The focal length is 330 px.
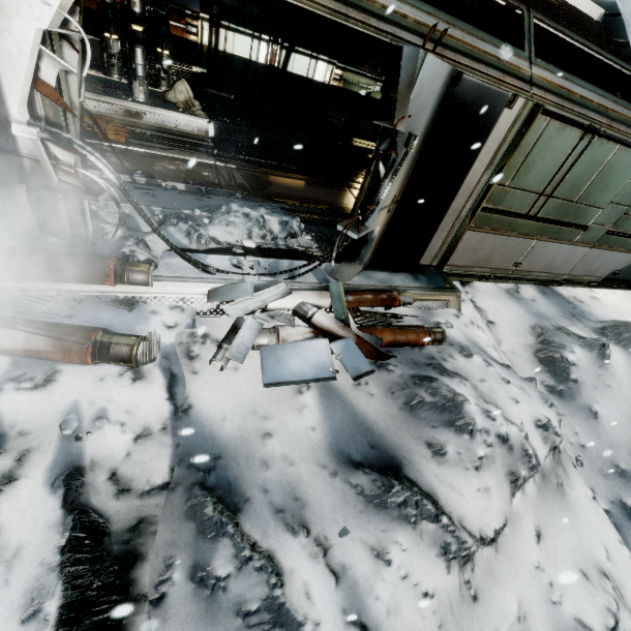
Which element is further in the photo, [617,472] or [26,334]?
[617,472]

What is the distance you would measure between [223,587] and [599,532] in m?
4.37

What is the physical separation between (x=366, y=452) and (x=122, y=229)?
3.94m

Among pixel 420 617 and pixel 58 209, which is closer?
pixel 420 617

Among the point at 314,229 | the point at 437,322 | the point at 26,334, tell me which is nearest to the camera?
the point at 26,334

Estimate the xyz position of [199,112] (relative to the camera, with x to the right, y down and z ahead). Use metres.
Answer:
(-3.21, -5.63, 9.27)

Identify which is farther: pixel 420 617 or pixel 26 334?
pixel 26 334

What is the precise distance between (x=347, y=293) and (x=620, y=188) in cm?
562

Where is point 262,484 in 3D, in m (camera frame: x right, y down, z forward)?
(-0.45, 1.43, 2.81)

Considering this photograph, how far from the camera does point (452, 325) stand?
5.00 meters

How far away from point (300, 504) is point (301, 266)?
280 cm

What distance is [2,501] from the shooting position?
6.66 feet

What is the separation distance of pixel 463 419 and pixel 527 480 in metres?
0.95

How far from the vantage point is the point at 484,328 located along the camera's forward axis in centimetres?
573

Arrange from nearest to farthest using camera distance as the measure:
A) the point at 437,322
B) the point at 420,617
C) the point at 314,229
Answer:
1. the point at 420,617
2. the point at 437,322
3. the point at 314,229

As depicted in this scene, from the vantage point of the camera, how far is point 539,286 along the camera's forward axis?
24.0 feet

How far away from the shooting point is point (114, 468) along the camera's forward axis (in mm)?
2504

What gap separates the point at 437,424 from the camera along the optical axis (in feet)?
11.4

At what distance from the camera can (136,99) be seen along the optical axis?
338 inches

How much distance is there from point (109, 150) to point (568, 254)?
985cm

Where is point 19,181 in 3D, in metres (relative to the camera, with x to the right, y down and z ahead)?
(-2.67, -1.21, 3.05)

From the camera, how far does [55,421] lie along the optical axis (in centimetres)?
257

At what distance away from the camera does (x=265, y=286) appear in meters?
4.30
